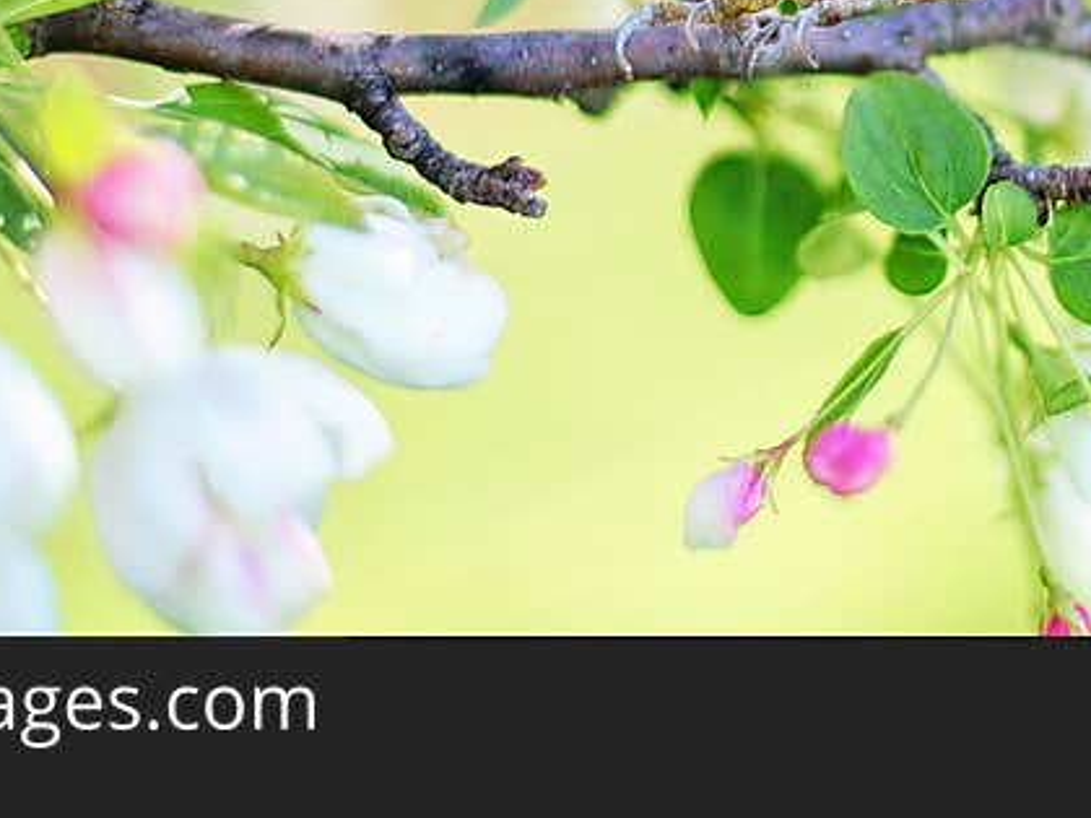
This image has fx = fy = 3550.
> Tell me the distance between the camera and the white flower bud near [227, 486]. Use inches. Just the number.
12.3
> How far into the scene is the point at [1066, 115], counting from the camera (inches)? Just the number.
17.7
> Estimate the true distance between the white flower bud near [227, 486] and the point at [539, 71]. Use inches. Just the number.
3.3
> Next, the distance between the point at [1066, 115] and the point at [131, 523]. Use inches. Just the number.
6.7
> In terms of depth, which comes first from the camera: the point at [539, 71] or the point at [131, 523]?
point at [131, 523]
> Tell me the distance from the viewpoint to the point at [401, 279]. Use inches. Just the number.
13.2
